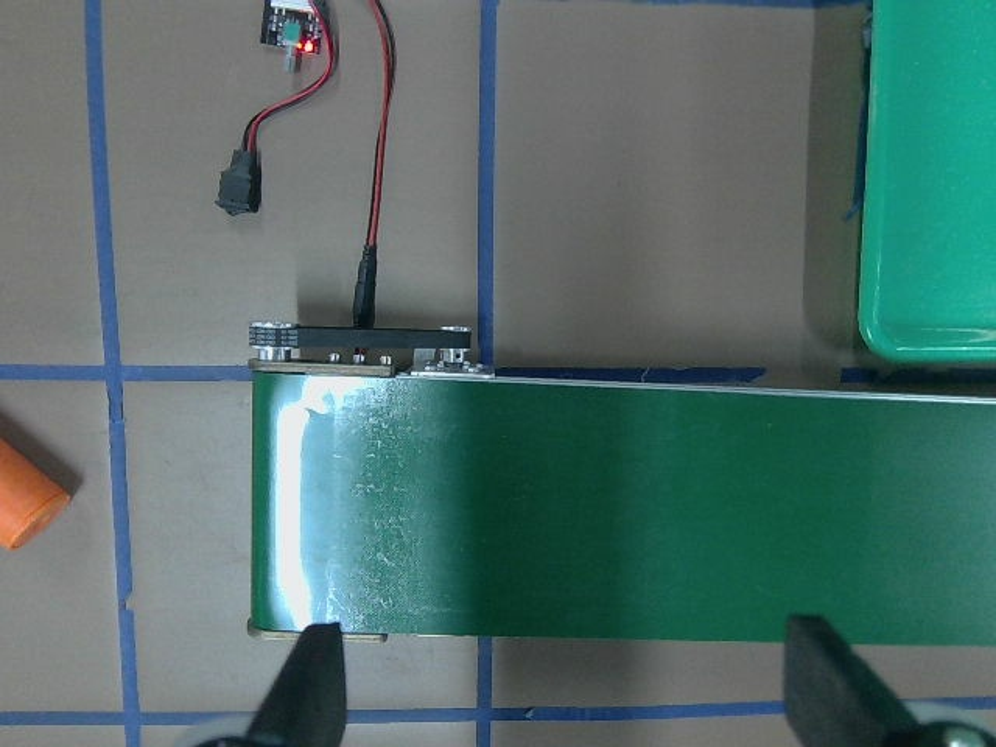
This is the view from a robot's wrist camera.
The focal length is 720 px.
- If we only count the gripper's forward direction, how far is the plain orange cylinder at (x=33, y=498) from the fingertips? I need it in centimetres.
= 28.6
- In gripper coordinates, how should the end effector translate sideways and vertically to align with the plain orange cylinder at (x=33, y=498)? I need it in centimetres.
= left: 30.6, down: 5.0
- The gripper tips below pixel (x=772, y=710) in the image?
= no
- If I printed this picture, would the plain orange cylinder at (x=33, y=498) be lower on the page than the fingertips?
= no
